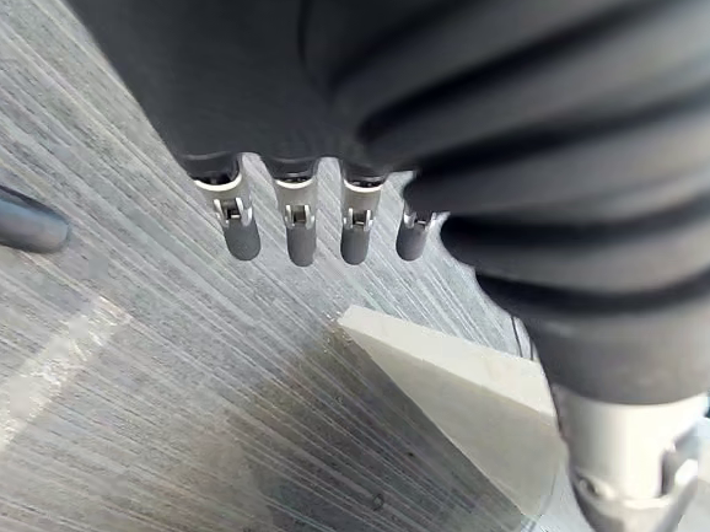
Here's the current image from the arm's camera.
Query: Can you tell how far pixel (319, 284) is from the camera (inches)?
Result: 27.6 in.
Query: Report the point-to-point distance between pixel (361, 413) and pixel (302, 462). (in inches)
Result: 5.7 in.
Query: farther from camera: pixel (302, 462) than pixel (82, 187)? Reply YES or NO.
Result: YES.
Query: does the camera sit more than 10 in from pixel (33, 295)
Reply YES or NO.
Result: YES.
Query: Of pixel (119, 242) and pixel (361, 413), which lies nearer to the camera?
Result: Pixel (119, 242).
